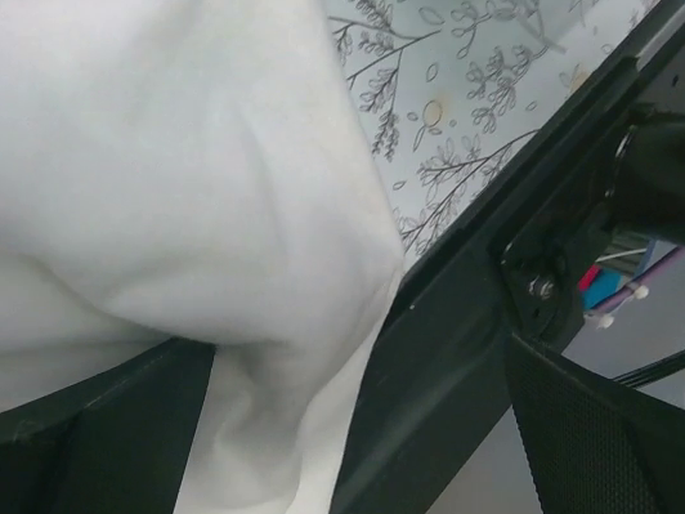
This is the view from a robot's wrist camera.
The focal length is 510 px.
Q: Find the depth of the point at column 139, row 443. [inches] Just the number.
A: 4.0
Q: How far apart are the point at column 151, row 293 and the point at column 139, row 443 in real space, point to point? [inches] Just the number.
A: 1.5
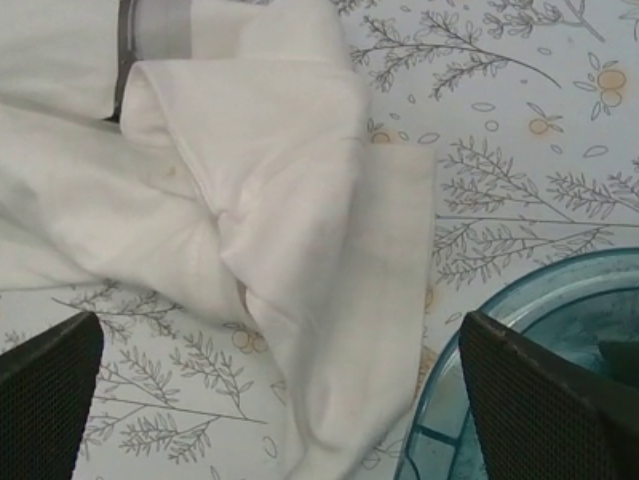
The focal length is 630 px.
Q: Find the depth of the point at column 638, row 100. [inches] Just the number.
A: 12.4
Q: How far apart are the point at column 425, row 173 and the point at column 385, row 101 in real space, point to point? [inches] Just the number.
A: 1.8
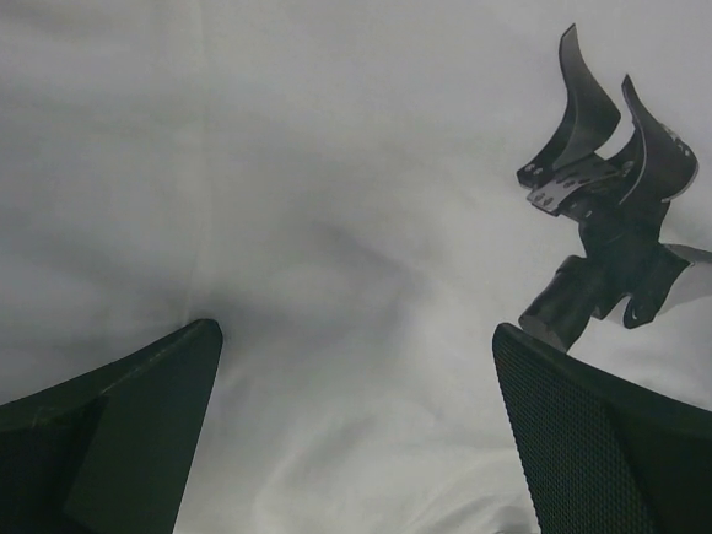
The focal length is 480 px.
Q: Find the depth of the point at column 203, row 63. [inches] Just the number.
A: 4.7
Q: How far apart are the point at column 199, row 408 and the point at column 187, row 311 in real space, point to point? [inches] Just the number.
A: 1.2
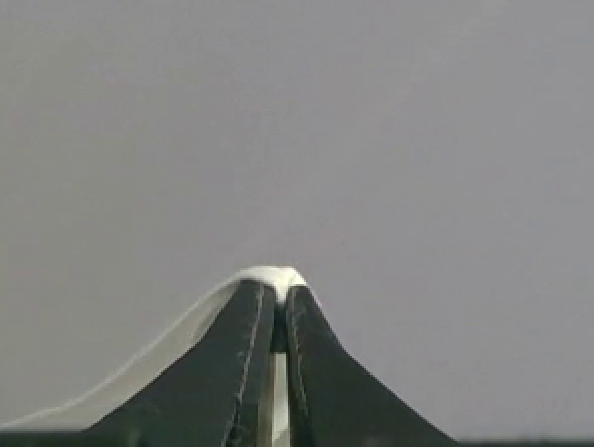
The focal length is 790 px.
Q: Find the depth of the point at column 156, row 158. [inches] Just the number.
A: 21.3
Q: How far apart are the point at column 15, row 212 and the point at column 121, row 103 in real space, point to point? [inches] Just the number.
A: 5.1
